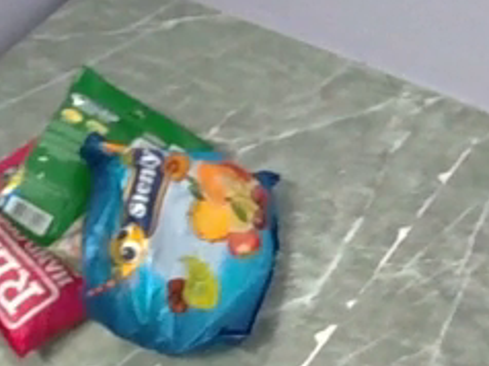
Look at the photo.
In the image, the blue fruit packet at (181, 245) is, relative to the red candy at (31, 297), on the right.
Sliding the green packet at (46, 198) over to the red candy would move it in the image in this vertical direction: down.
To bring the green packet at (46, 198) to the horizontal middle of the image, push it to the right.
